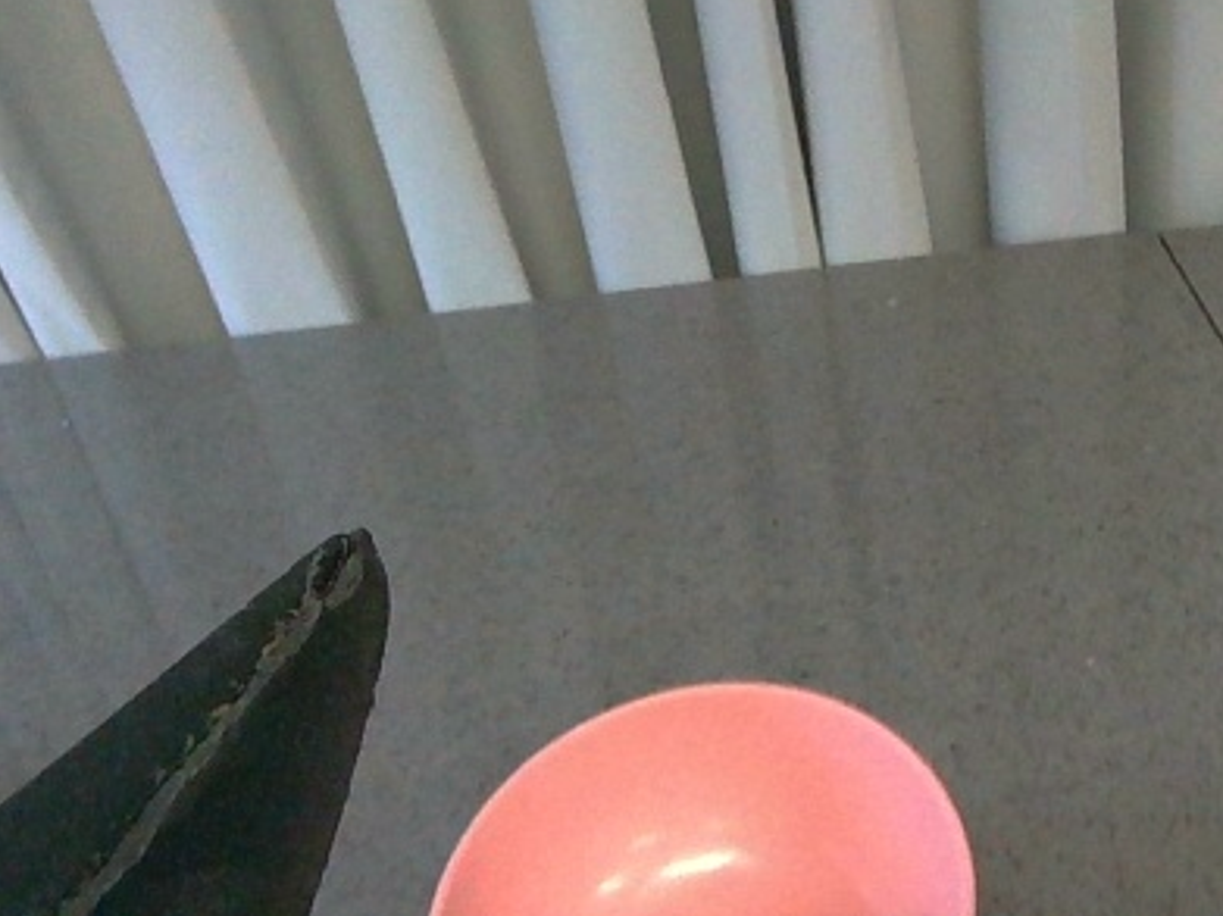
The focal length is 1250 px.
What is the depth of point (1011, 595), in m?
0.453
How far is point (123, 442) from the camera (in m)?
0.642
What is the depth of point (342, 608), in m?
0.093
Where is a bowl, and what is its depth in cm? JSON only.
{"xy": [724, 848], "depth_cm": 36.5}
